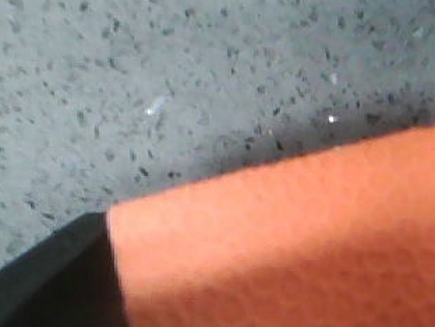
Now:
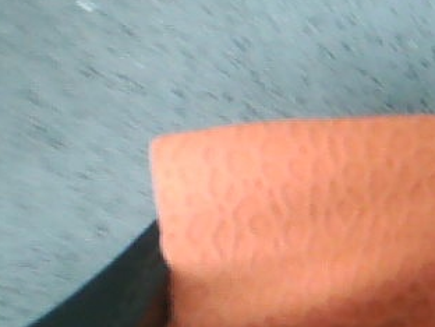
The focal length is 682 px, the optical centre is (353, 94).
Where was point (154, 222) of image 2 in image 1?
on the gripper
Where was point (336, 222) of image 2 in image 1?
moved
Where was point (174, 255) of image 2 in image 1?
moved
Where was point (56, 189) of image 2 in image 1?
out of view
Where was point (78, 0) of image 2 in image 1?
out of view
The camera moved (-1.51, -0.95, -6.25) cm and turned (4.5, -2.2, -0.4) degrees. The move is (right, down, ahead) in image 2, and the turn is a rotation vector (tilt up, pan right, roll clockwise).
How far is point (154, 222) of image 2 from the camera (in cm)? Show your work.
Same point in image 1: it moves with the camera, so can't triangulate
Depth: about 10.6 cm
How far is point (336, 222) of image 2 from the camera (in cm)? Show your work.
Same point in image 1: it moved, so can't triangulate
Depth: about 9.6 cm
